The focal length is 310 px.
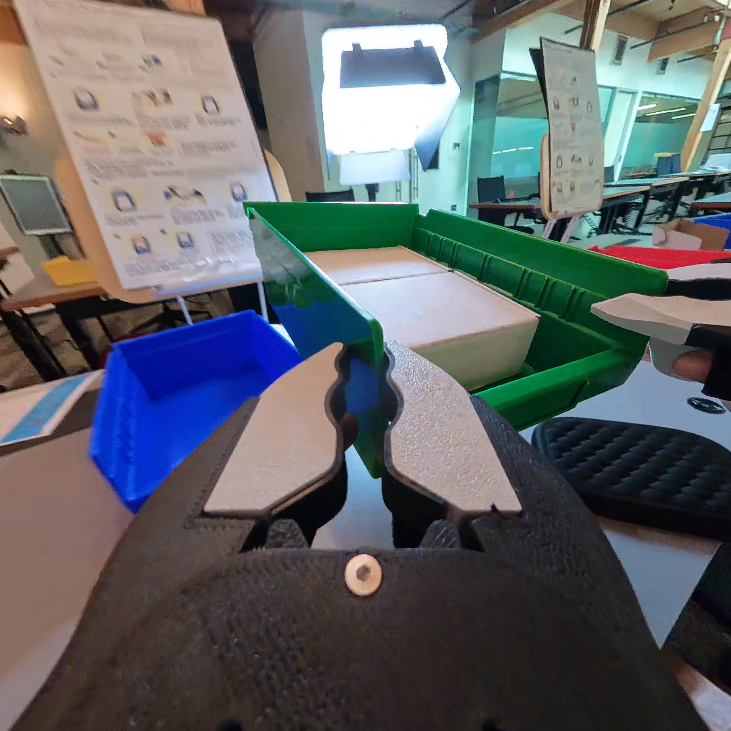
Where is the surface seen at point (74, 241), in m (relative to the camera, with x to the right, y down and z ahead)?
(-1.952, -0.828, 2.056)

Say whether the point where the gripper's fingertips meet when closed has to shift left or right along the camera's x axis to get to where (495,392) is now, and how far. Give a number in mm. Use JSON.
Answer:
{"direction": "right", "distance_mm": 68}

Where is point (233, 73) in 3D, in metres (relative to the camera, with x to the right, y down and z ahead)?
(-0.240, -0.530, 0.557)

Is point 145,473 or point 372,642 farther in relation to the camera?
point 145,473

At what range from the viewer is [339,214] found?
0.345m

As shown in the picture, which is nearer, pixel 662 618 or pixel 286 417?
pixel 286 417

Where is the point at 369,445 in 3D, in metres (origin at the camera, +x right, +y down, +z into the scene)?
(0.002, 0.041, 0.158)

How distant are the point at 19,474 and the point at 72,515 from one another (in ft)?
0.448

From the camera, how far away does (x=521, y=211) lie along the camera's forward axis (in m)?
3.217

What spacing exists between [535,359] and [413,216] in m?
0.233

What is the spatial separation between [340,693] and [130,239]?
634mm

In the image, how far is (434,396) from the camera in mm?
95

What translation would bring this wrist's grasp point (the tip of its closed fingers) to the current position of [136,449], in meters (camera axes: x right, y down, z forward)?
(-0.262, 0.105, 0.206)

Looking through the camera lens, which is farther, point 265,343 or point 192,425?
point 265,343

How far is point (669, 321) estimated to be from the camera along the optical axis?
0.175 m

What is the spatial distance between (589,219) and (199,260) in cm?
542.0

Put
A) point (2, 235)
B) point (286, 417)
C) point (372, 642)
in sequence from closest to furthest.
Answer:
point (372, 642)
point (286, 417)
point (2, 235)

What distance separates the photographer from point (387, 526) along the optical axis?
0.288m

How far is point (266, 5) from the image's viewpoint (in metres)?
3.637

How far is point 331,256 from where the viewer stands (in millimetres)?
342

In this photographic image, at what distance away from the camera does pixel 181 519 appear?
0.201ft

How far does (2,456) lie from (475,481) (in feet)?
2.075

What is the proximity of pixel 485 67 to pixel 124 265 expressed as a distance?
6.878m

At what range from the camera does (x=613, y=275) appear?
21.1 cm

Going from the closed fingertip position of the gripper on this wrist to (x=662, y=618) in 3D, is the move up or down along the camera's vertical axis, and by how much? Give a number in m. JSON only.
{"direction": "down", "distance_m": 0.186}

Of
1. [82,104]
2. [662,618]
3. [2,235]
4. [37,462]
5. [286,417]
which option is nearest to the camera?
[286,417]

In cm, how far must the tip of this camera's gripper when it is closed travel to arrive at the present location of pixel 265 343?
41.6
